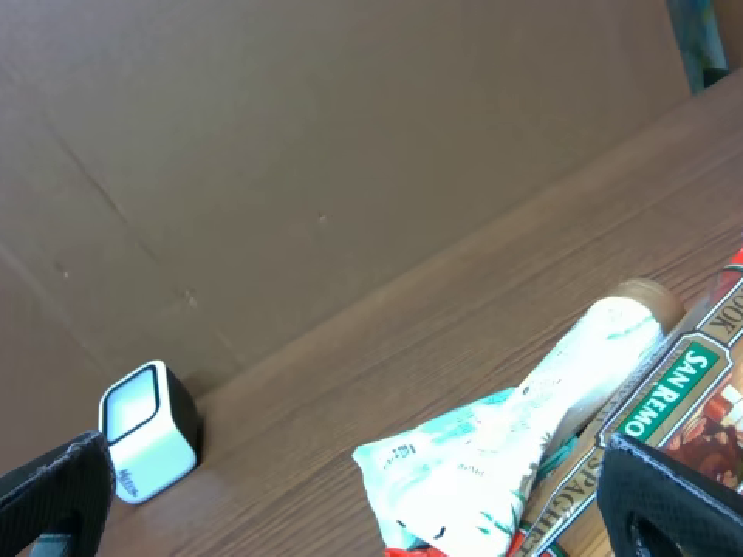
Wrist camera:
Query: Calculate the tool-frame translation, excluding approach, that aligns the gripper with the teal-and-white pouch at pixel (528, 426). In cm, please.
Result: right by 8.9 cm and down by 10.5 cm
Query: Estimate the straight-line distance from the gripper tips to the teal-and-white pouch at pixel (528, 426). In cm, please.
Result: roughly 19.0 cm
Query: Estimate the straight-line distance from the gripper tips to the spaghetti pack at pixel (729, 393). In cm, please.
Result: roughly 21.7 cm
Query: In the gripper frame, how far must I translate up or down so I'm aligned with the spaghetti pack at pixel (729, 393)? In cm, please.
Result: down by 7.1 cm
